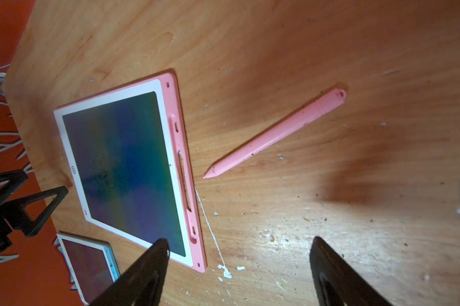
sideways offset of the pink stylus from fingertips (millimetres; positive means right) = 22
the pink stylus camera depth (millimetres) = 117
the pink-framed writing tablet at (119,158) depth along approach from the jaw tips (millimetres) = 132
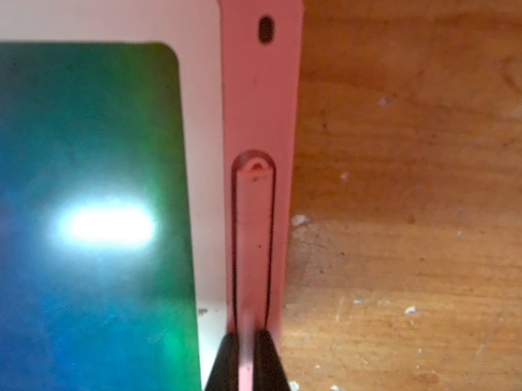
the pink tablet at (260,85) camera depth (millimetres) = 70
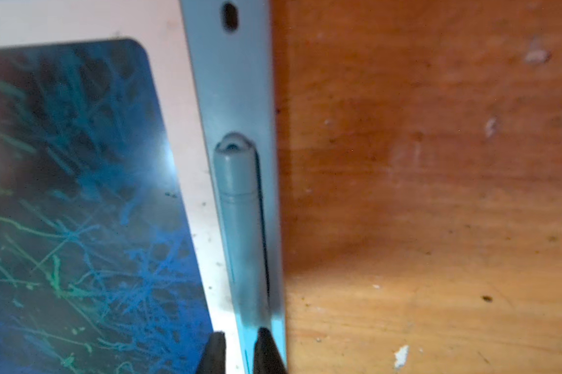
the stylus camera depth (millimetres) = 83
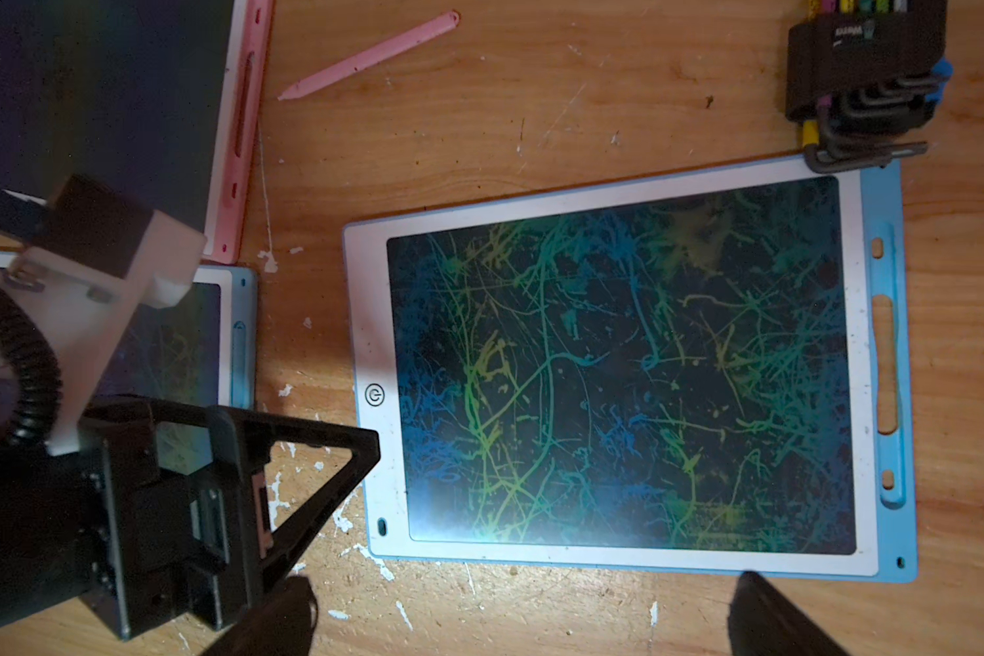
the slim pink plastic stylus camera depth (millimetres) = 258
